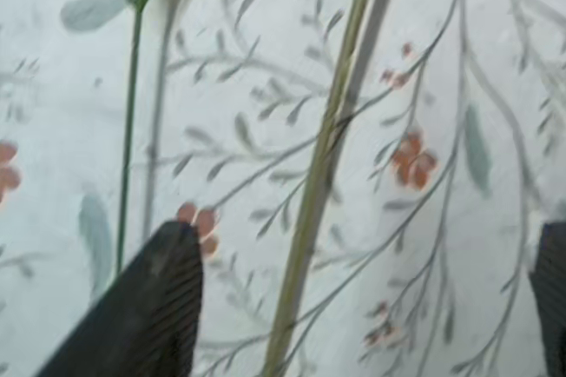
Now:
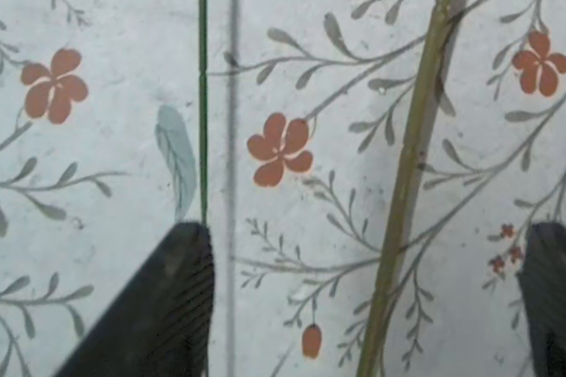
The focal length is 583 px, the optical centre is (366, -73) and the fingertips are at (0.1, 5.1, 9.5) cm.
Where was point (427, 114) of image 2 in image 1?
[317, 203]
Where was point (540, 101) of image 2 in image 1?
[412, 193]
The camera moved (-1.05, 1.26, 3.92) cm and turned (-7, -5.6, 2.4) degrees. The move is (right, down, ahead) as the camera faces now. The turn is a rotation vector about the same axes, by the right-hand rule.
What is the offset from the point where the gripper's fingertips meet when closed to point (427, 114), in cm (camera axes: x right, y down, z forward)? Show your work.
In image 1: (317, 203)
Lens distortion: small
Without the rotation = (317, 203) rotated by (7, 5.6, -2.4) degrees = (385, 120)
Disparity in x = 385 - 427 = -42 px
Pixels from centre = 385 - 366 = 19 px
Depth = (focal length * move right - pixels from centre * move ahead) / disparity = (583 * (-1.05) - 19 * 3.92) / (-42) = (-612.15 - 74.48) / (-42) = -686.63 / (-42) = 16.3 cm
Right of the camera ≈ 1.7 cm
Down from the camera ≈ 4.9 cm
Offset = (right, down, depth) - fingertips = (1.7, 4.9, 16.3) - (0.1, 5.1, 9.5) = (1.6, -0.2, 6.8) cm
If I closed now, would that point be between the fingertips? no
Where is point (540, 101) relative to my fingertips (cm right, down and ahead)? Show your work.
In image 1: (412, 193)
Lens distortion: small
Without the rotation = (412, 193) rotated by (7, 5.6, -2.4) degrees = (476, 111)
Disparity in x = 476 - 540 = -64 px
Pixels from centre = 476 - 366 = 110 px
Depth = (focal length * move right - pixels from centre * move ahead) / disparity = (583 * (-1.05) - 110 * 3.92) / (-64) = (-612.15 - 431.2) / (-64) = -1043.35 / (-64) = 16.3 cm
Right of the camera ≈ 4.8 cm
Down from the camera ≈ 4.5 cm
Offset = (right, down, depth) - fingertips = (4.8, 4.5, 16.3) - (0.1, 5.1, 9.5) = (4.7, -0.6, 6.8) cm
If I closed now, would that point be between the fingertips? no
